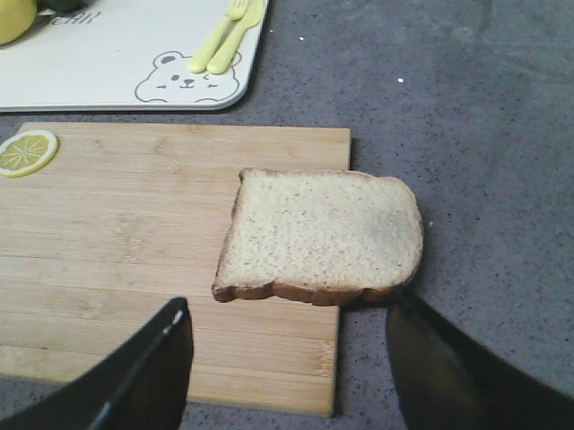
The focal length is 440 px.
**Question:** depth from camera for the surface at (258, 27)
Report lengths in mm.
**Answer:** About 530 millimetres from the camera.

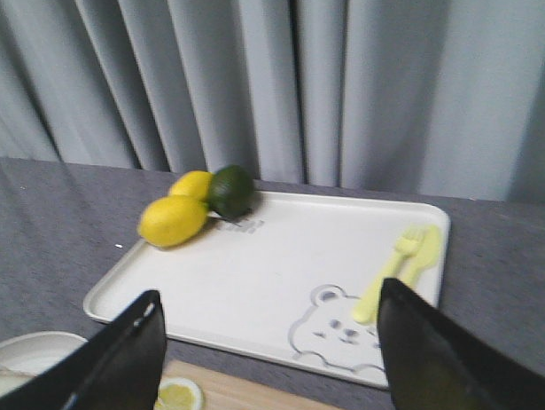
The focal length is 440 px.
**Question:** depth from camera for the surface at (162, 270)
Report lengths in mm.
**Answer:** About 533 millimetres from the camera.

